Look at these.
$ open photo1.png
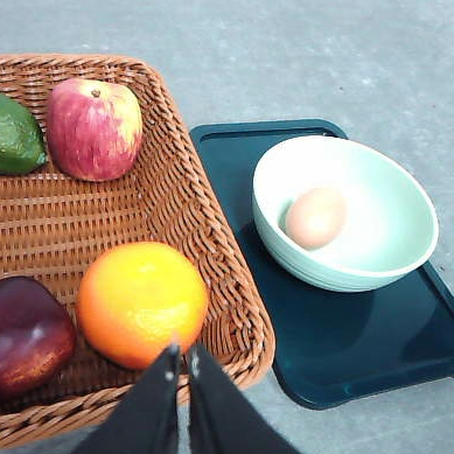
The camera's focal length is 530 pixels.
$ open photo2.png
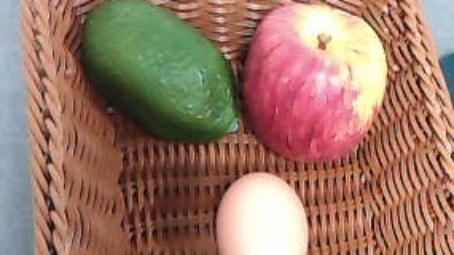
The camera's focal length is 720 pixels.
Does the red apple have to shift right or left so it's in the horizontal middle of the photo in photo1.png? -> right
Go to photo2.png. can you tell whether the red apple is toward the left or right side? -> right
